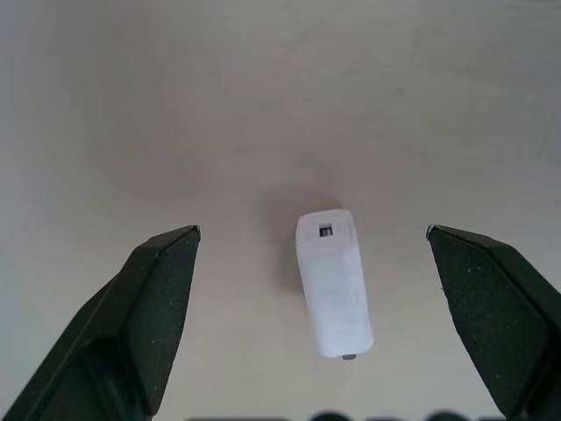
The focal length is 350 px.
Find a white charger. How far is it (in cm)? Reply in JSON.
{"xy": [328, 250], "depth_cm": 11.8}
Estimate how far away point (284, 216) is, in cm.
14.7
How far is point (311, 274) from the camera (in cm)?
12.2
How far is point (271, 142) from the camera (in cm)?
13.6
